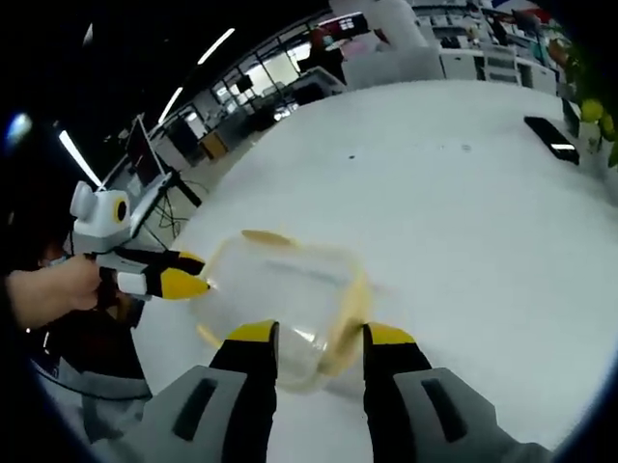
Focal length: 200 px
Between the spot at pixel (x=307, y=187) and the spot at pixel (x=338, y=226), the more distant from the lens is the spot at pixel (x=307, y=187).
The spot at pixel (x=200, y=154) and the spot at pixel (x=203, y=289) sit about 5809 mm from each other.
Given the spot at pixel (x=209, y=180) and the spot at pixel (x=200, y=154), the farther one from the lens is the spot at pixel (x=200, y=154).
